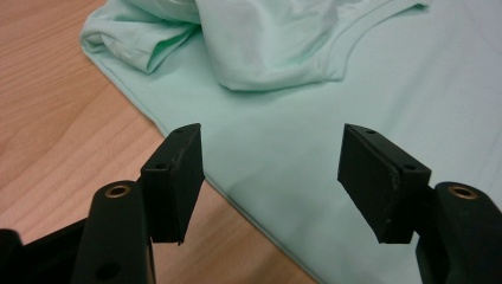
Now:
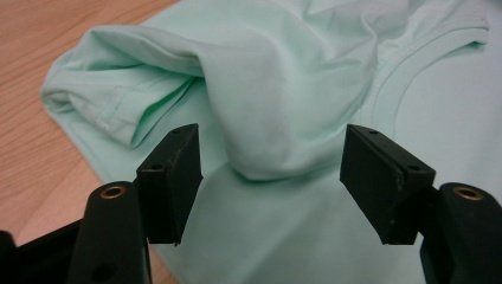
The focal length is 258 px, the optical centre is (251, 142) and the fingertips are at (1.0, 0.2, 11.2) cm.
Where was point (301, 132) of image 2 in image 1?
[273, 63]
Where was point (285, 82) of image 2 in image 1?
[263, 32]
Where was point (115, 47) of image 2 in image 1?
[134, 5]
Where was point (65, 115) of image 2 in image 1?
[98, 54]
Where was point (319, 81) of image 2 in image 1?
[287, 29]
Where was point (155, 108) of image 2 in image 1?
[164, 45]
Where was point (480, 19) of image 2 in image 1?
out of view
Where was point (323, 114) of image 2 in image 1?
[290, 50]
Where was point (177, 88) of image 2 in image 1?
[180, 33]
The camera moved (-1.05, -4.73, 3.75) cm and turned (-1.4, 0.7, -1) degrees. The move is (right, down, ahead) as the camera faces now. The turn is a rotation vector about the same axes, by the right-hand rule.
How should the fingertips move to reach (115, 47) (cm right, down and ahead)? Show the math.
In image 1: (134, 5)
Lens distortion: small
With the camera's turn undone = (134, 5) rotated by (1.4, -0.7, 1) degrees = (131, -6)
Disparity in y = -6 - 47 = -53 px
Pixels from centre = -6 - 142 = -148 px
Depth = (focal length * move down - pixels from centre * move ahead) / disparity = (258 * (-4.73) - (-148) * 3.75) / (-53) = (-1220.34 - (-555)) / (-53) = -665.34 / (-53) = 12.6 cm
Right of the camera = (x - centre x) * depth / focal length = (115 - 251) * 12.6 / 258 = -6.6 cm
Down from the camera = (y - centre y) * depth / focal length = (47 - 142) * 12.6 / 258 = -4.6 cm
From the fingertips = (right, down, depth) - fingertips = (-6.6, -4.6, 12.6) - (1.0, 0.2, 11.2) = (-7.6, -4.8, 1.4) cm
Between the fingers? no
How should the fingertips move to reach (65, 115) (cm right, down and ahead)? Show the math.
In image 1: (98, 54)
Lens distortion: small
With the camera's turn undone = (98, 54) rotated by (1.4, -0.7, 1) degrees = (94, 43)
Disparity in y = 43 - 115 = -72 px
Pixels from centre = 43 - 142 = -99 px
Depth = (focal length * move down - pixels from centre * move ahead) / disparity = (258 * (-4.73) - (-99) * 3.75) / (-72) = (-1220.34 - (-371.25)) / (-72) = -849.09 / (-72) = 11.8 cm
Right of the camera = (x - centre x) * depth / focal length = (65 - 251) * 11.8 / 258 = -8.5 cm
Down from the camera = (y - centre y) * depth / focal length = (115 - 142) * 11.8 / 258 = -1.2 cm
From the fingertips = (right, down, depth) - fingertips = (-8.5, -1.2, 11.8) - (1.0, 0.2, 11.2) = (-9.5, -1.4, 0.6) cm
Between the fingers? no
